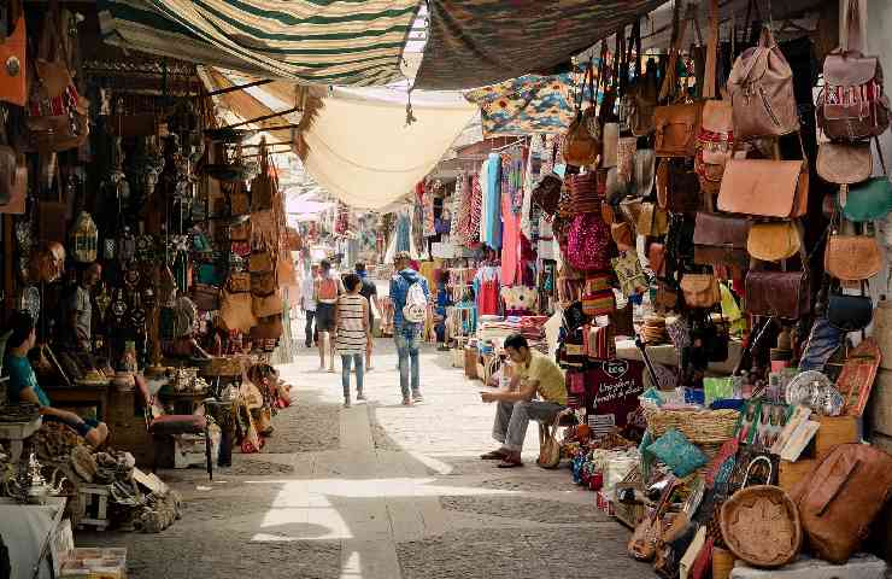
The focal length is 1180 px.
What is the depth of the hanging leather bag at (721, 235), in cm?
642.2
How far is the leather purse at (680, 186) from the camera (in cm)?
708.6
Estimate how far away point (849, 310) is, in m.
5.547
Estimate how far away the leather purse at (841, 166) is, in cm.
532.8
